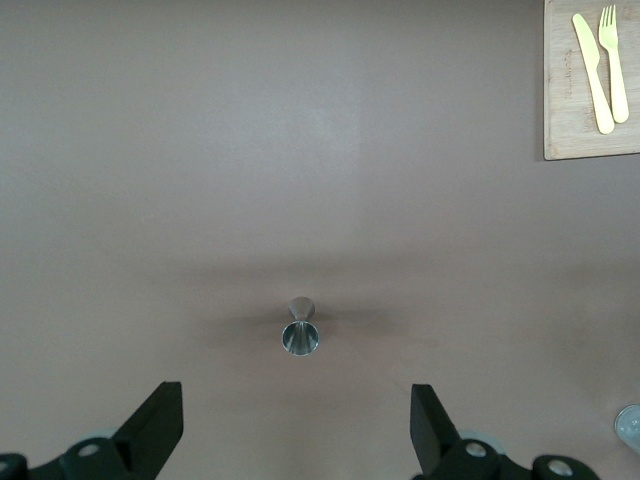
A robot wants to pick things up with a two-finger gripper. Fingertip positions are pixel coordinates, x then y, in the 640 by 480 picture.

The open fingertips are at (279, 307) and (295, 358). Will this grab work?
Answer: Yes

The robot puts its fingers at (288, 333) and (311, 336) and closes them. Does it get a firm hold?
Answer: No

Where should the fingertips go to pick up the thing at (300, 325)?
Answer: [[276, 329], [325, 330]]

